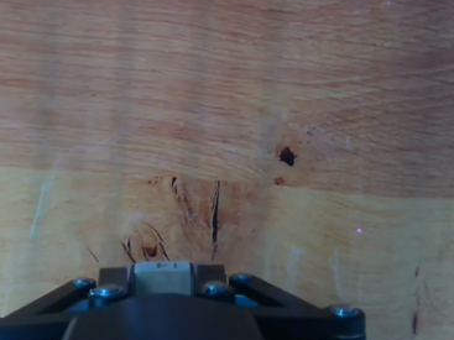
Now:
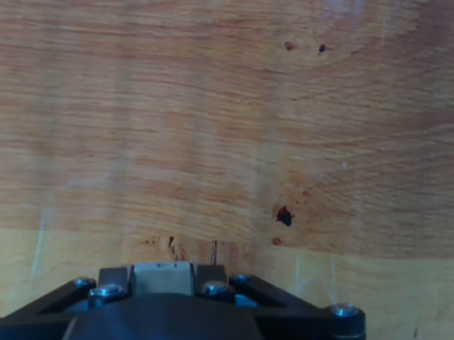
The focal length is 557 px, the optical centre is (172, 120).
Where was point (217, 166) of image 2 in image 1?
[220, 106]
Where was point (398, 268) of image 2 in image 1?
[401, 209]
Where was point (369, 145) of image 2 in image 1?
[373, 85]
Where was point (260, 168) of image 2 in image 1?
[263, 109]
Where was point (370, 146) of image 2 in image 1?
[374, 86]
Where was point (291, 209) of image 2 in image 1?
[294, 149]
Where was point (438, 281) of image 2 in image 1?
[440, 221]
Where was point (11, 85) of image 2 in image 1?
[13, 23]
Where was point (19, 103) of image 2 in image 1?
[20, 41]
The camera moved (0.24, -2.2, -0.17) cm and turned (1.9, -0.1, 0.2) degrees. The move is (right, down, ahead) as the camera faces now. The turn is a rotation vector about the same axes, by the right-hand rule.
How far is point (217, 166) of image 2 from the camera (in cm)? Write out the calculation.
In image 1: (220, 106)
Lens distortion: small
Corrected for the turn = (220, 106) rotated by (-1.9, 0.1, -0.2) degrees = (221, 124)
Disparity in y = 124 - 166 = -42 px
Pixels from centre = 124 - 120 = 4 px
Depth = (focal length * move down - pixels from centre * move ahead) / disparity = (557 * (-2.2) - 4 * (-0.17)) / (-42) = (-1225.4 - (-0.68)) / (-42) = -1224.72 / (-42) = 29.2 cm
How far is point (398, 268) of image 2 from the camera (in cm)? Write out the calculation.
In image 1: (401, 209)
Lens distortion: small
Corrected for the turn = (401, 209) rotated by (-1.9, 0.1, -0.2) degrees = (404, 227)
Disparity in y = 227 - 268 = -41 px
Pixels from centre = 227 - 120 = 107 px
Depth = (focal length * move down - pixels from centre * move ahead) / disparity = (557 * (-2.2) - 107 * (-0.17)) / (-41) = (-1225.4 - (-18.19)) / (-41) = -1207.21 / (-41) = 29.4 cm
